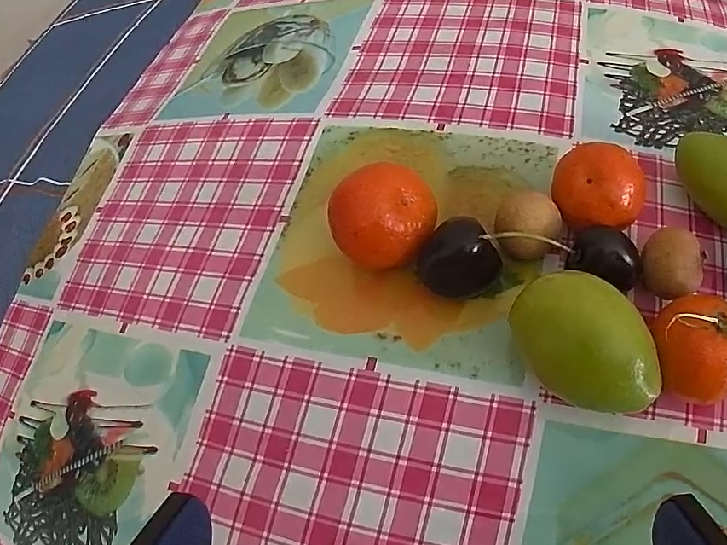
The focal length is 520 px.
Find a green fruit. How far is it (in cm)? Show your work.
Location: (580, 333)
Edge pixels: (537, 278), (637, 410)
Apparent size = √((637 − 537)² + (410 − 278)²) = 166 px
Physical size ≈ 5.3 cm
Distance from the camera = focal length × physical size ÷ apparent size = 520 × 5.3 ÷ 166 = 16.6 cm
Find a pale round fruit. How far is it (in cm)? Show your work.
Location: (523, 210)
Edge pixels: (528, 190), (528, 260)
Apparent size = 260 − 190 = 70 px
Physical size ≈ 2.6 cm
Distance from the camera = focal length × physical size ÷ apparent size = 520 × 2.6 ÷ 70 = 19.3 cm
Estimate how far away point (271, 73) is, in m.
0.270
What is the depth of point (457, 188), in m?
0.218
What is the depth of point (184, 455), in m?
0.187
